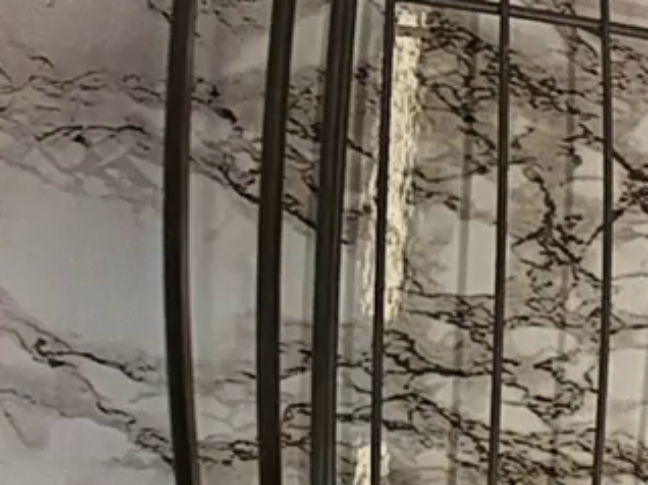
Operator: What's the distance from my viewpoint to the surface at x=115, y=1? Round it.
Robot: Roughly 7 inches
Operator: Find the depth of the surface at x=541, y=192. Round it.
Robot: Roughly 7 inches
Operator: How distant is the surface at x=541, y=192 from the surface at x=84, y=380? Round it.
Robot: Roughly 5 inches
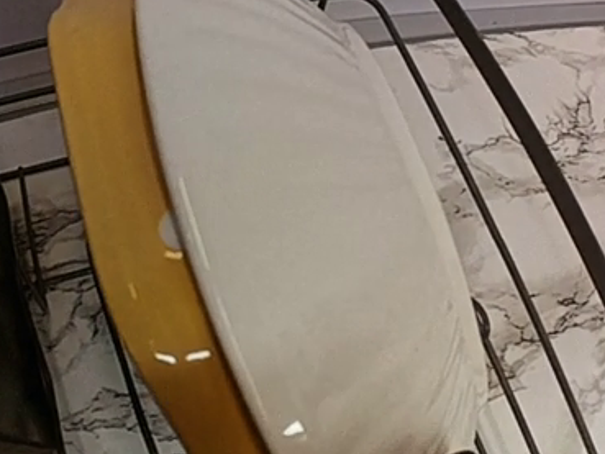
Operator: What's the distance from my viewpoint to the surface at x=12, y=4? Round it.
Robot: Roughly 9 inches
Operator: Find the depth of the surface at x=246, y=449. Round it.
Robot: Roughly 3 inches
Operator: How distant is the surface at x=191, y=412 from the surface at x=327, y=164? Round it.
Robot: Roughly 2 inches
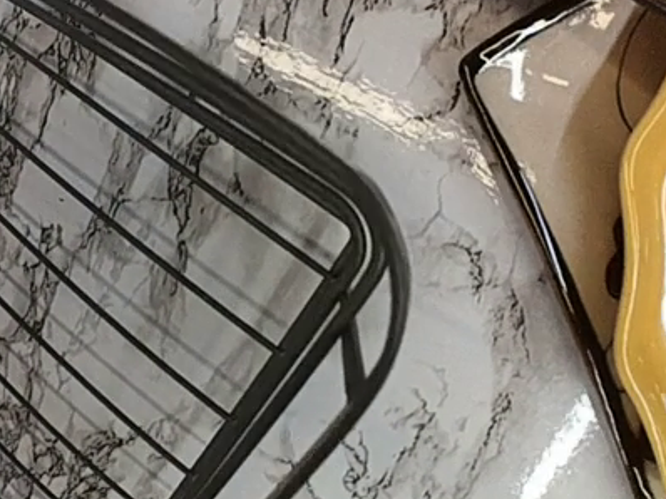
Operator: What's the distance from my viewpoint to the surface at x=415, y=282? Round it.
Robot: Roughly 7 inches
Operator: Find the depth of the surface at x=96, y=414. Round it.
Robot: Roughly 9 inches
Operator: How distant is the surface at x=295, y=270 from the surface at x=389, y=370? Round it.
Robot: Roughly 2 inches
